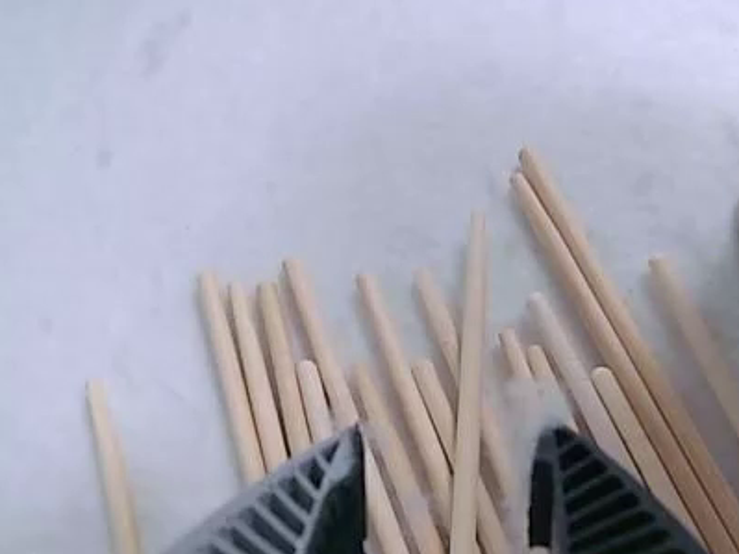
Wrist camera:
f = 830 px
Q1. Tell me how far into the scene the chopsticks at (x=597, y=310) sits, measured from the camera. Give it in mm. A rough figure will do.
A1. 209

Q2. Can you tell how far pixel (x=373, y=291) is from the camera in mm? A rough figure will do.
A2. 223

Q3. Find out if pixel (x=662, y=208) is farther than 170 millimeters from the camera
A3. yes

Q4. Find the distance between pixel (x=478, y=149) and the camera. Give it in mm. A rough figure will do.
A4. 238

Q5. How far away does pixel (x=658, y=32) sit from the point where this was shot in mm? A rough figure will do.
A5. 244

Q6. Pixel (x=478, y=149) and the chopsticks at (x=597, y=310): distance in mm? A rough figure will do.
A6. 60

